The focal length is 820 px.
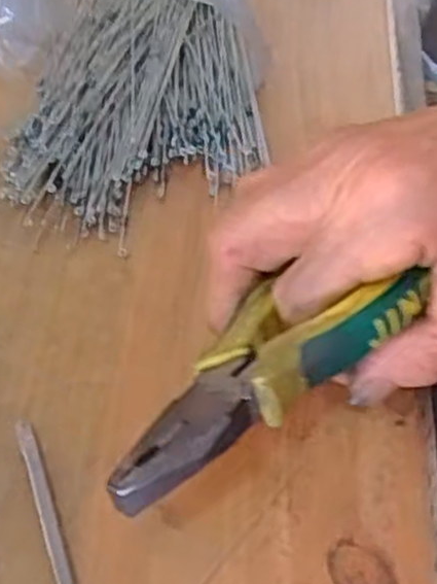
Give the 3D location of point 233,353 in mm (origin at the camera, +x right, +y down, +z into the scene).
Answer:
(4, 18, 241)

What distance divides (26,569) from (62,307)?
0.095 meters

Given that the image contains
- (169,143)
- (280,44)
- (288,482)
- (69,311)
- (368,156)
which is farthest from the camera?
(280,44)

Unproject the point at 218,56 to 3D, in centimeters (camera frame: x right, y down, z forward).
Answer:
(0.0, -10.8, 37.1)

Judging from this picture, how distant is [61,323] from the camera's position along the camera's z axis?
0.298 m

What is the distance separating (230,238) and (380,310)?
0.050 meters

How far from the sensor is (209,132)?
0.343 metres

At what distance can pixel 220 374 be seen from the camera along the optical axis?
237mm

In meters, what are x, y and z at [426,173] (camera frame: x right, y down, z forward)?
(0.057, -0.033, 0.230)

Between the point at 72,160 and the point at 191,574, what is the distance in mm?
168

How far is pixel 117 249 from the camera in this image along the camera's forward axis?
1.035 feet

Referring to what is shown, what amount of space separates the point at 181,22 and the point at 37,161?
10.8 centimetres

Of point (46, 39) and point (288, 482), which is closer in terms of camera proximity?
point (288, 482)

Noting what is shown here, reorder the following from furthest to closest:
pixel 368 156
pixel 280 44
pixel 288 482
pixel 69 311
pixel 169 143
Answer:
1. pixel 280 44
2. pixel 169 143
3. pixel 69 311
4. pixel 288 482
5. pixel 368 156

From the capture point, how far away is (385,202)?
231 millimetres

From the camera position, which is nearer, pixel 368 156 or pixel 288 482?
pixel 368 156

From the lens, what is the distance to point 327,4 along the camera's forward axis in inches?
16.09

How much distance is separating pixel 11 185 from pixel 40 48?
7.3 cm

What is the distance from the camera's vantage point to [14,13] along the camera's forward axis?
1.125 feet

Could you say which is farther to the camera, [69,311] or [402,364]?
[69,311]

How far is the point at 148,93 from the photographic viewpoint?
35.6 centimetres

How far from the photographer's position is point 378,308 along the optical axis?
0.241 metres

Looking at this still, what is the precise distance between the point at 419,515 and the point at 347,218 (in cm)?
9.5
